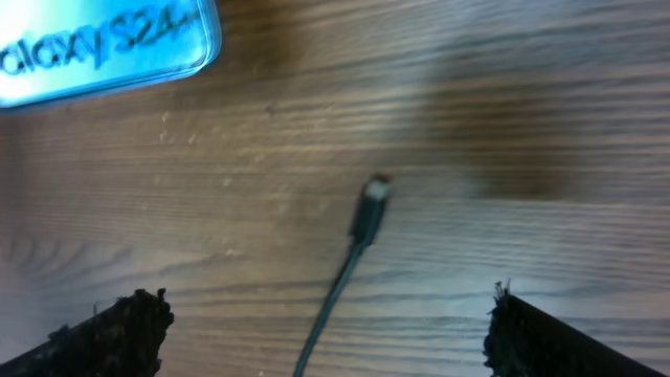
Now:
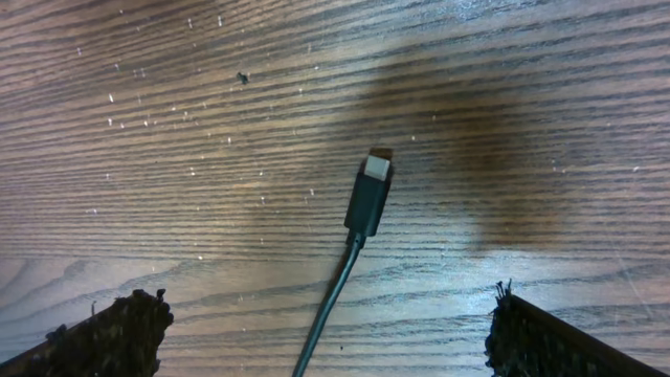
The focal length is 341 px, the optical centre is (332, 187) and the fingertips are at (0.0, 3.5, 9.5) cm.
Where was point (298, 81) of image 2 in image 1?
[318, 116]
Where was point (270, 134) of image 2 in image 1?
[292, 157]
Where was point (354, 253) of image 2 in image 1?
[353, 260]
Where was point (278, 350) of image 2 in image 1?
[289, 335]
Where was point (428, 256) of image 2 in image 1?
[419, 264]
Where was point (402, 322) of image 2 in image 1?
[394, 318]
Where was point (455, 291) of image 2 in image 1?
[441, 295]
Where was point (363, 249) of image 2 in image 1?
[362, 256]
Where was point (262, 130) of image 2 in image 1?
[285, 153]
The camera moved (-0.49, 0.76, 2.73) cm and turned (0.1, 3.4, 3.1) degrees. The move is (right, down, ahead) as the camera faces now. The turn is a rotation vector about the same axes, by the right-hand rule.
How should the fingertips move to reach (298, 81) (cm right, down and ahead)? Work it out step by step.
Match in image 1: (318, 116)
Lens distortion: small
Corrected for the turn = (318, 116) rotated by (-0.1, -3.4, -3.1) degrees = (294, 118)
Shift in y = 118 - 81 = 37 px
Pixels from centre = 118 - 187 = -69 px
Depth = (focal length · move down - pixels from centre · move ahead) / shift = (341 · 0.76 - (-69) · 2.73) / 37 = (259.16 - (-188.37)) / 37 = 447.53 / 37 = 12.1 cm
Right of the camera = (x - centre x) · depth / focal length = (298 - 332) · 12.1 / 341 = -1.2 cm
Down from the camera = (y - centre y) · depth / focal length = (81 - 187) · 12.1 / 341 = -3.8 cm
From the fingertips = (right, down, depth) - fingertips = (-1.2, -3.8, 12.1) - (0.0, 3.5, 9.5) = (-1.2, -7.3, 2.6) cm
Between the fingers? no
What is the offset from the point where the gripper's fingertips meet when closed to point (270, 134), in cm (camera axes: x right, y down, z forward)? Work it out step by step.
Match in image 1: (292, 157)
Lens distortion: small
Corrected for the turn = (292, 157) rotated by (-0.1, -3.4, -3.1) degrees = (270, 160)
Shift in y = 160 - 134 = 26 px
Pixels from centre = 160 - 187 = -27 px
Depth = (focal length · move down - pixels from centre · move ahead) / shift = (341 · 0.76 - (-27) · 2.73) / 26 = (259.16 - (-73.71)) / 26 = 332.87 / 26 = 12.8 cm
Right of the camera = (x - centre x) · depth / focal length = (270 - 332) · 12.8 / 341 = -2.3 cm
Down from the camera = (y - centre y) · depth / focal length = (134 - 187) · 12.8 / 341 = -2.0 cm
From the fingertips = (right, down, depth) - fingertips = (-2.3, -2.0, 12.8) - (0.0, 3.5, 9.5) = (-2.3, -5.5, 3.3) cm
Between the fingers? no
